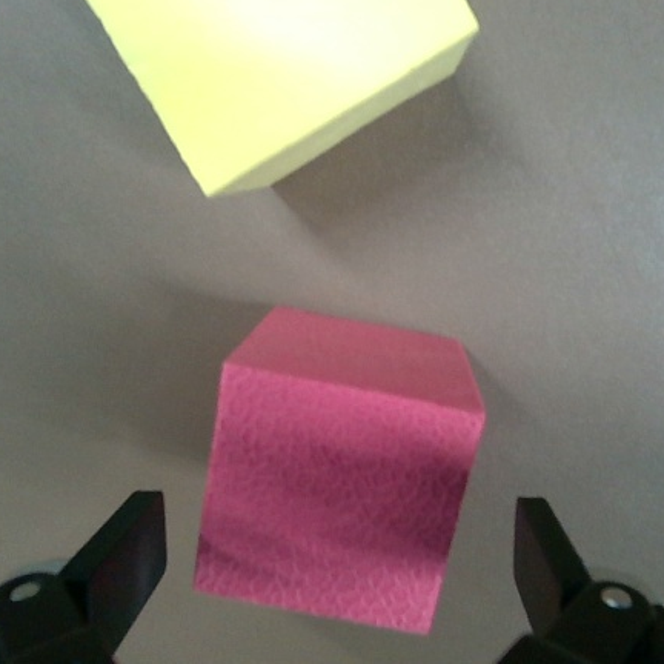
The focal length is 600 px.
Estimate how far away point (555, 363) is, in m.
0.19
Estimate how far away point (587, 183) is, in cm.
17.7
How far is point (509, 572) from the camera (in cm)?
20.6
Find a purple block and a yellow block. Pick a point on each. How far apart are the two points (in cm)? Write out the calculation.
Purple block: pixel (351, 421), depth ≈ 13.1 cm
Yellow block: pixel (269, 40), depth ≈ 11.5 cm
Offset in the image plane ≈ 7.9 cm
Depth offset = 13.1 - 11.5 = 1.6 cm
Total distance = √(offset in the image plane² + depth offset²) = √(7.9² + 1.6²) = 8.1 cm
